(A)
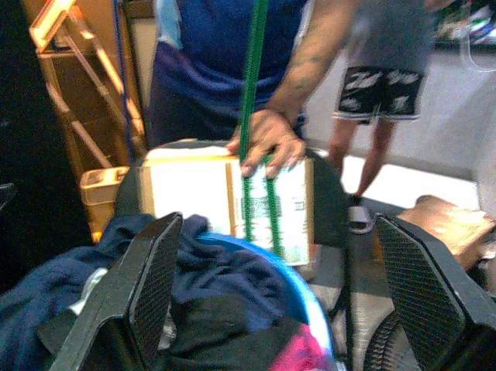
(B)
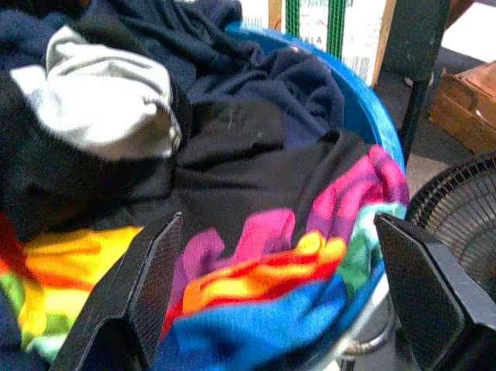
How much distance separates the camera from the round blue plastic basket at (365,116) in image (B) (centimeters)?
approx. 21.2 cm

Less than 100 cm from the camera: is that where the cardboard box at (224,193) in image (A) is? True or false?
true

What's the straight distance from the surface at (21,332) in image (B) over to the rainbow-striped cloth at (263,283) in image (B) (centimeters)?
approx. 9.7 cm

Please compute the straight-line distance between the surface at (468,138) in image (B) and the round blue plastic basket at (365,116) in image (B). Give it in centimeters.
approx. 88.7 cm

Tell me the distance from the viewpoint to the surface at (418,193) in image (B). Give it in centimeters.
approx. 42.9 cm

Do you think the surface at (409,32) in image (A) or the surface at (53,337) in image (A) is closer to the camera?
the surface at (53,337) in image (A)

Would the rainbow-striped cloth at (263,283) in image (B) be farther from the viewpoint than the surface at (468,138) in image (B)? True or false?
false

